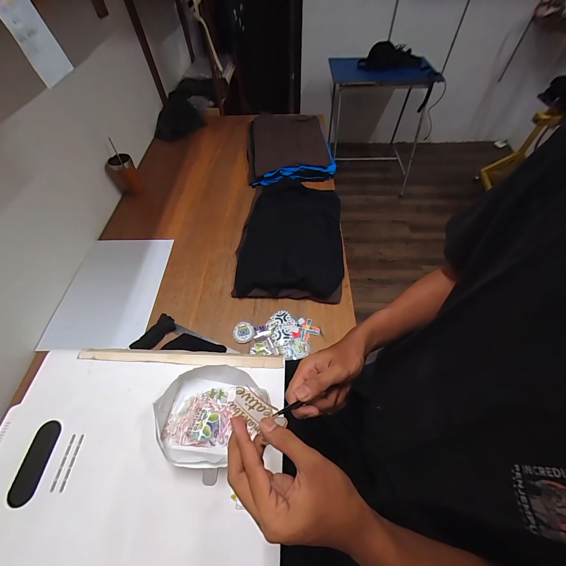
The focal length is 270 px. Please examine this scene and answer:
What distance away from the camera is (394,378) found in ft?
1.403

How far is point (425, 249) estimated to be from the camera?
197.5 cm

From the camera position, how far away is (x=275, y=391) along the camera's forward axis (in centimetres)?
53.5

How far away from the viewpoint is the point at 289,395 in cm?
33.5

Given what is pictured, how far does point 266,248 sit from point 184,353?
480 millimetres

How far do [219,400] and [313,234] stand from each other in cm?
67.6

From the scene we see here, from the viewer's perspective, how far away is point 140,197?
1.101 meters

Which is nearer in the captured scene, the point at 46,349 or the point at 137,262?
the point at 46,349

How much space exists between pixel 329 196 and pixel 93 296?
91.5cm

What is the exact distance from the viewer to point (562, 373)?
11.40 inches

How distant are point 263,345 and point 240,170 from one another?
873mm

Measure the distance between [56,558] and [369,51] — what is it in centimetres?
288.5

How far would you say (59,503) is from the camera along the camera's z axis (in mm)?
438

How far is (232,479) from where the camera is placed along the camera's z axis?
260 millimetres

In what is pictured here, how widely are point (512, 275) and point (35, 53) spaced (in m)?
0.727

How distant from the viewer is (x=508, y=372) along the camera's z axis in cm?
31.7

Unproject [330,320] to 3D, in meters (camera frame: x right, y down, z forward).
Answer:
(0.140, 0.110, 0.809)

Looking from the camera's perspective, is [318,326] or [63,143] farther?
[63,143]

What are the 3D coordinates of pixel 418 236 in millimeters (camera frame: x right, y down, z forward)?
(1028, -353, 2062)

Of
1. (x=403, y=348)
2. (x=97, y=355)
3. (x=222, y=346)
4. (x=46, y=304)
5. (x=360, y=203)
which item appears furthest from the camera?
(x=360, y=203)

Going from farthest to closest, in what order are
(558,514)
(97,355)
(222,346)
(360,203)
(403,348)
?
(360,203) → (222,346) → (97,355) → (403,348) → (558,514)

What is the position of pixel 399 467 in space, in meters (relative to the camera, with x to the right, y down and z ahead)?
(0.168, 0.266, 0.394)

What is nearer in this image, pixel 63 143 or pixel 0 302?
pixel 0 302
